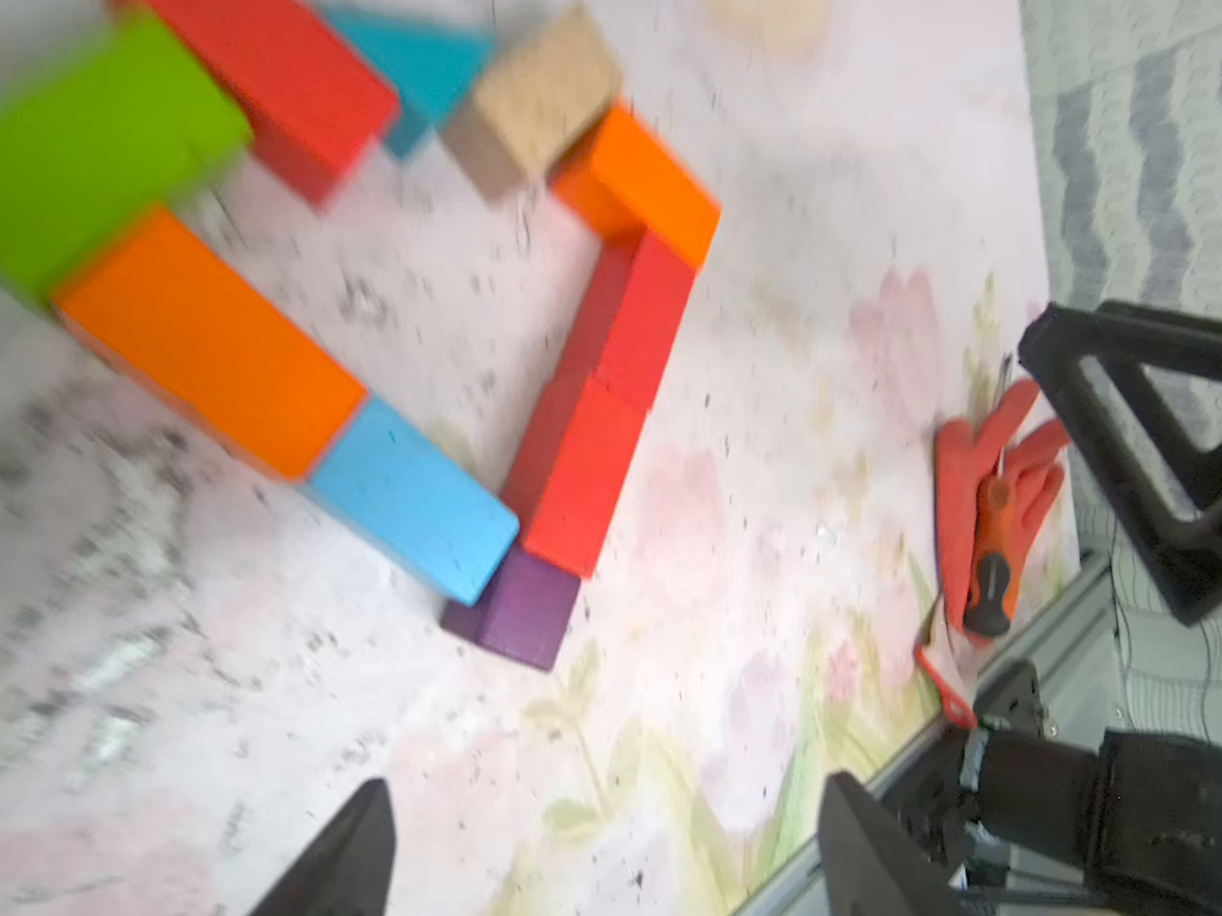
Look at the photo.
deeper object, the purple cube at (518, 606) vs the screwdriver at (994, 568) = screwdriver
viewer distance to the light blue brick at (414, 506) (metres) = 0.181
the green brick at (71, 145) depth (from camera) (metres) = 0.137
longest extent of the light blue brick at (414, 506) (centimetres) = 5.8
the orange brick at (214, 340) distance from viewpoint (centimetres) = 15.2
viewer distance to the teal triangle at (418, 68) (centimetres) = 18.4
